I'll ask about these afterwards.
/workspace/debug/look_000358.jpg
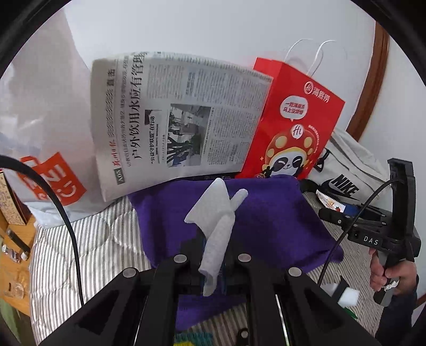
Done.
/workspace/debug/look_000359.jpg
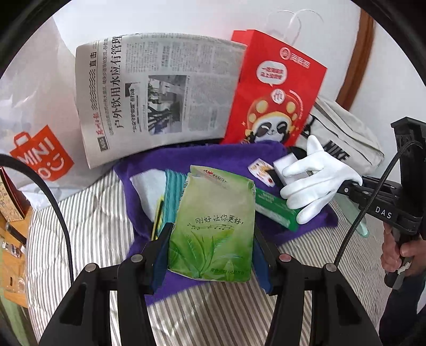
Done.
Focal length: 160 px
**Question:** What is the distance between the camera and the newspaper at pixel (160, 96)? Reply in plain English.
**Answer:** Looking through the camera, the newspaper at pixel (160, 96) is about 222 mm away.

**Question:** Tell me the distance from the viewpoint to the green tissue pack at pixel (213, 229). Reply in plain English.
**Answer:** The camera depth at the green tissue pack at pixel (213, 229) is 97 mm.

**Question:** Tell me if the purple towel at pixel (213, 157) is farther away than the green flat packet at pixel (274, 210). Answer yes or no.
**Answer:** yes

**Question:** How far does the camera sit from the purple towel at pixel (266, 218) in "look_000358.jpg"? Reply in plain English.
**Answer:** The range from the camera to the purple towel at pixel (266, 218) in "look_000358.jpg" is 303 mm.

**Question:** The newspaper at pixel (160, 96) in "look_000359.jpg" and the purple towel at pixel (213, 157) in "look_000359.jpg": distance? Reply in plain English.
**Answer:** The purple towel at pixel (213, 157) in "look_000359.jpg" lies at a distance from the newspaper at pixel (160, 96) in "look_000359.jpg" of about 155 mm.

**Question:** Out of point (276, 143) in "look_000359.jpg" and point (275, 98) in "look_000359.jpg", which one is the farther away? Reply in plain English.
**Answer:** Checking point (276, 143) in "look_000359.jpg" against point (275, 98) in "look_000359.jpg", the farther from the camera turns out to be point (276, 143) in "look_000359.jpg".

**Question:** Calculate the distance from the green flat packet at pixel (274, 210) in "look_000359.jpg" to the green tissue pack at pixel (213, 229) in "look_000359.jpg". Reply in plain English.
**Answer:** Straight-line distance, the green flat packet at pixel (274, 210) in "look_000359.jpg" to the green tissue pack at pixel (213, 229) in "look_000359.jpg": 179 mm.

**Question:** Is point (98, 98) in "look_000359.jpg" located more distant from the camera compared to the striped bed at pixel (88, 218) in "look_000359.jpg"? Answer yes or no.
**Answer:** no

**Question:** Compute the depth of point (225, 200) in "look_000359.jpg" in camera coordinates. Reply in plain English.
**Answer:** Point (225, 200) in "look_000359.jpg" is at a depth of 109 mm.

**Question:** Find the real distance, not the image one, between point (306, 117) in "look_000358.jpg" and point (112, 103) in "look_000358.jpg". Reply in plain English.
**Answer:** The vector from point (306, 117) in "look_000358.jpg" to point (112, 103) in "look_000358.jpg" has a length of 345 mm.

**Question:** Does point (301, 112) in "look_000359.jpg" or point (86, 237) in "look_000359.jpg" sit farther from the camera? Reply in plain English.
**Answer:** Of point (301, 112) in "look_000359.jpg" and point (86, 237) in "look_000359.jpg", the one farther from the camera is point (301, 112) in "look_000359.jpg".

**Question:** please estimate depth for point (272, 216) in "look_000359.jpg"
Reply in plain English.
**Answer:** Point (272, 216) in "look_000359.jpg" lies at roughly 235 mm from the camera.

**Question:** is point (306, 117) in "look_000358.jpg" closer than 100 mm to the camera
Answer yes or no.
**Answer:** no

